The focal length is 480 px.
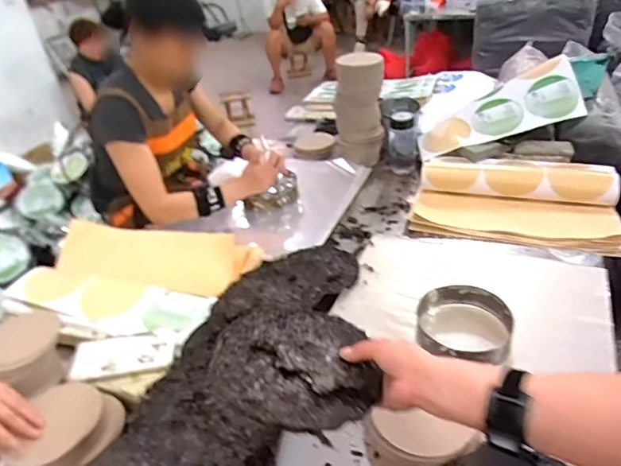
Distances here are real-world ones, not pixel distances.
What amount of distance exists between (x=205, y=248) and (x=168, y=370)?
0.34 metres

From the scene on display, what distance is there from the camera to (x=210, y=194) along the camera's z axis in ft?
4.35

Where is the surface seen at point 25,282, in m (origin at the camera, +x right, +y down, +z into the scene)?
(-0.644, 0.113, 1.096)

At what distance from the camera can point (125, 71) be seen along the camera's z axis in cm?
126.7

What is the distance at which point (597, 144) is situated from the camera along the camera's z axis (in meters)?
1.39

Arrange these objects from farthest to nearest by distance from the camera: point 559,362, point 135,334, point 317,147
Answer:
1. point 317,147
2. point 135,334
3. point 559,362

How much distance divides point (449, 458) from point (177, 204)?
953mm

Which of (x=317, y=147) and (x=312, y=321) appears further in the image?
(x=317, y=147)

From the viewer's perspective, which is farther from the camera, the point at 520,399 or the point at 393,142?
the point at 393,142

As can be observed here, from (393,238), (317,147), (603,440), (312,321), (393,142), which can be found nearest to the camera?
(603,440)

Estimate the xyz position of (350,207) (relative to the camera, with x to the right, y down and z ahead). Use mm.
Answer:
(114, -72, 1391)

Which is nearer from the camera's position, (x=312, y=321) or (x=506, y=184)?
(x=312, y=321)

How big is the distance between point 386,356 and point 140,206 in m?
0.97

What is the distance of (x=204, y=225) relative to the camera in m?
1.51

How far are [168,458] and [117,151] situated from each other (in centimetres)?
83.7

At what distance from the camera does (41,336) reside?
3.139ft

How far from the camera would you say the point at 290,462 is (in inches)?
30.55

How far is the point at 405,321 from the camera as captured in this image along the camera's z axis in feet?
3.23

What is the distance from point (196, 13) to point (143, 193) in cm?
49.5

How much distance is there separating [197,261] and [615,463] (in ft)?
2.96

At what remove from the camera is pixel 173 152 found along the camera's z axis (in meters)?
1.39

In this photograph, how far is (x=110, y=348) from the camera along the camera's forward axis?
0.94m

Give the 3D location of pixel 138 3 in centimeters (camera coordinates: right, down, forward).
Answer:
(-42.4, -56.7, 119.7)
